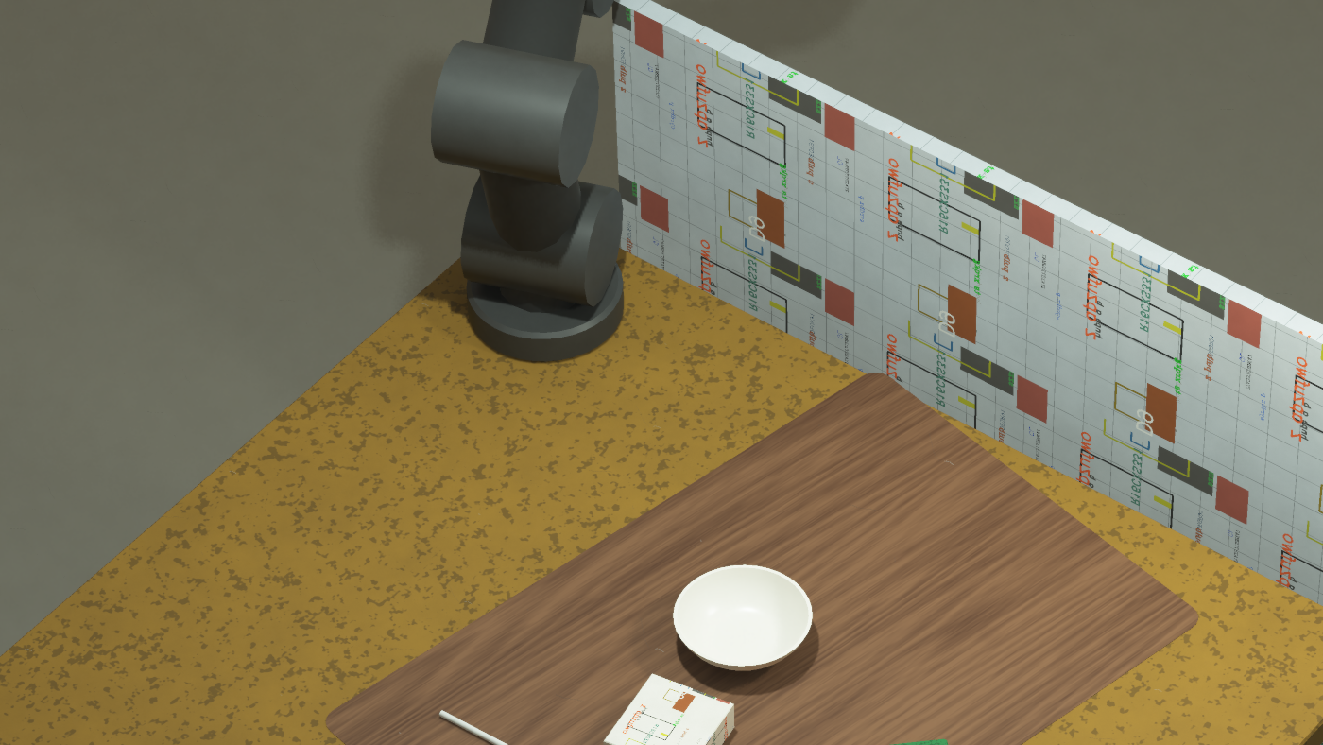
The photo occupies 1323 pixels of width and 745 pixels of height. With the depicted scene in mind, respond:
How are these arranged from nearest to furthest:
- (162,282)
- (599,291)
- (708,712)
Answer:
(708,712) → (599,291) → (162,282)

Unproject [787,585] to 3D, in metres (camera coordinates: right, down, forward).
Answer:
(0.105, 0.178, 4.682)

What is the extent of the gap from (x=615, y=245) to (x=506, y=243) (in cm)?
11.6

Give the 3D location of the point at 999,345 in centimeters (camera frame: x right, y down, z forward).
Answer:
(30.2, -2.4, 500.8)

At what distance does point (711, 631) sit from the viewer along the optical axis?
4680mm

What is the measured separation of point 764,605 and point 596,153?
170.7 centimetres

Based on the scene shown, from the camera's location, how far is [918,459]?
482.5 centimetres

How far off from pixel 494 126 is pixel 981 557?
54.9 cm

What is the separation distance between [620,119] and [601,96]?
123.7 cm

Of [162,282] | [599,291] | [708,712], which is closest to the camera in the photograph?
[708,712]

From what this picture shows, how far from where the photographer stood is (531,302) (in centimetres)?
491.1

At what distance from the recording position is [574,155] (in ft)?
15.546

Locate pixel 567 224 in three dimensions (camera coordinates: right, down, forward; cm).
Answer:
(-8.1, -12.8, 484.4)

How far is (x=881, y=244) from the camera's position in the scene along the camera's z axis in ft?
16.507

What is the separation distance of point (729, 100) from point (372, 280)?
47.66 inches

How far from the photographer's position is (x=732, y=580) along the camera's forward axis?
15.406 ft

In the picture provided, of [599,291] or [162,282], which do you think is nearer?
[599,291]

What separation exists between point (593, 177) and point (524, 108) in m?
1.614

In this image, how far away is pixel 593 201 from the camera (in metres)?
4.861

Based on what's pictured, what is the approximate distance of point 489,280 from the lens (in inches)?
192.81

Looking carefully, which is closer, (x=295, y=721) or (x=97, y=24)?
(x=295, y=721)

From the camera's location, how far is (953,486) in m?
4.801
